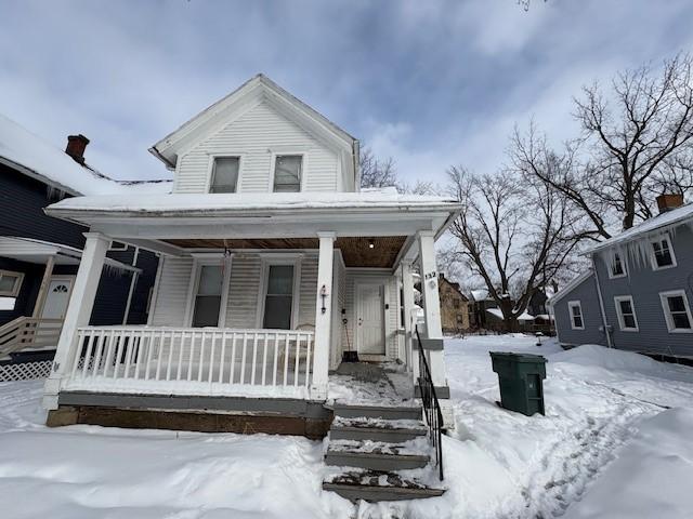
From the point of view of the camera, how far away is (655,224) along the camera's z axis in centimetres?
1063

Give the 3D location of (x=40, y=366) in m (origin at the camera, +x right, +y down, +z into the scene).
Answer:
(-8.81, 3.07, 8.09)

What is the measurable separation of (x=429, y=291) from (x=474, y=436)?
6.63 ft

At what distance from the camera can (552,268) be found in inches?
845

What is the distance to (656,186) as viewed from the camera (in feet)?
54.1

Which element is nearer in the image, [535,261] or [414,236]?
[414,236]

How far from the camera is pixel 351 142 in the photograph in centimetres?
718

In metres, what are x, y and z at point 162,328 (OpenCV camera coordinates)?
(-2.89, 1.08, 4.43)

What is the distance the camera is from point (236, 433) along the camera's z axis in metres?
4.11

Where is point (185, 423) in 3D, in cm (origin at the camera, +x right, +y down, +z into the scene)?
(-243, 248, 424)

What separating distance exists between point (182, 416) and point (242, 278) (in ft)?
10.6

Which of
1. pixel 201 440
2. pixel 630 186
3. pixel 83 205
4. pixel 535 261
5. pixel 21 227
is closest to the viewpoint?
pixel 201 440

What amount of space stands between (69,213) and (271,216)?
3.42 metres

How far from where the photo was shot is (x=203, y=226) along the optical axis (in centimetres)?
501

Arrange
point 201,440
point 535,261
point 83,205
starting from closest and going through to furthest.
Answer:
point 201,440
point 83,205
point 535,261

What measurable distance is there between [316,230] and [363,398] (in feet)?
9.12

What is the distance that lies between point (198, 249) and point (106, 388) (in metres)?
3.38

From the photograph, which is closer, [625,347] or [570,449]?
[570,449]

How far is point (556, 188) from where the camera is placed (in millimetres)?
19547

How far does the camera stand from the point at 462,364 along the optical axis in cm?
882

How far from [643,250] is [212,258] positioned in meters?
15.7

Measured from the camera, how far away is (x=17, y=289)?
852cm
